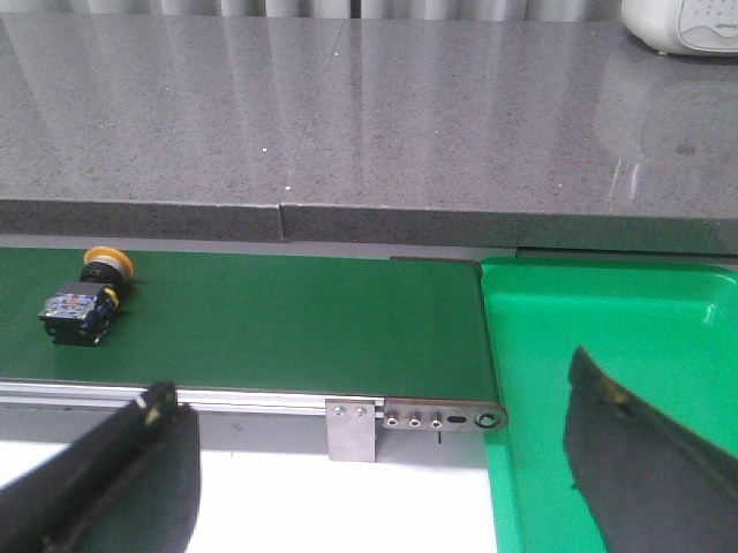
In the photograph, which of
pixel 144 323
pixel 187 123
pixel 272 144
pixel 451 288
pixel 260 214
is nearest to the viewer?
pixel 144 323

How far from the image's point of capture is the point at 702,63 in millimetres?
834

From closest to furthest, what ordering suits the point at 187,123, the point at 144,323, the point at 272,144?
the point at 144,323
the point at 272,144
the point at 187,123

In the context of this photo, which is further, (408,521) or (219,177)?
(219,177)

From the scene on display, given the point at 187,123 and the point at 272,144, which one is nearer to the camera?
the point at 272,144

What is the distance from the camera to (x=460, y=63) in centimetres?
83.3

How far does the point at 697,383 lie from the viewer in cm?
48.0

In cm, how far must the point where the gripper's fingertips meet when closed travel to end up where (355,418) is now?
28.0

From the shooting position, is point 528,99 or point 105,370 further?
point 528,99

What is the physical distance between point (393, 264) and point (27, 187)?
14.13 inches

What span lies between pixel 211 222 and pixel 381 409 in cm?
25.5

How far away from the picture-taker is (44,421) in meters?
0.452

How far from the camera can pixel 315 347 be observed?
0.413 m

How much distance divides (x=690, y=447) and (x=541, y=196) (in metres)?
0.473

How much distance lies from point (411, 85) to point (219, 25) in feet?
1.373

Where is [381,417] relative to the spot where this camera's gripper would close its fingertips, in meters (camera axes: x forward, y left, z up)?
(0.273, -0.008, -0.074)

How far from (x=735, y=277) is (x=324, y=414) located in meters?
0.411

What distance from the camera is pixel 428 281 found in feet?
1.540

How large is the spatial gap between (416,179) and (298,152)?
0.135 metres

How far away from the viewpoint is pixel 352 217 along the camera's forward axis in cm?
52.5

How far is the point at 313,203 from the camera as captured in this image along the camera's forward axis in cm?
52.3

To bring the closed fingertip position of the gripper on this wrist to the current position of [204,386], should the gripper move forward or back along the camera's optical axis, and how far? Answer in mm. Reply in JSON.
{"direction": "forward", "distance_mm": 269}

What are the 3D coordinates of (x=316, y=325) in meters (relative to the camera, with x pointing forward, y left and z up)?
(0.431, 0.037, -0.047)

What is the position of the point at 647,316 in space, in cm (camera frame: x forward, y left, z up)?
(54.3, -26.8, -5.0)

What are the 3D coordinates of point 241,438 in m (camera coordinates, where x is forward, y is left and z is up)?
(0.436, 0.095, -0.134)

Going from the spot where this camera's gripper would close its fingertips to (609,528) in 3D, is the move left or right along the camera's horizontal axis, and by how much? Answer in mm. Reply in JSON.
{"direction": "right", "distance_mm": 39}

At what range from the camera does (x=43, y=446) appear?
0.434 m
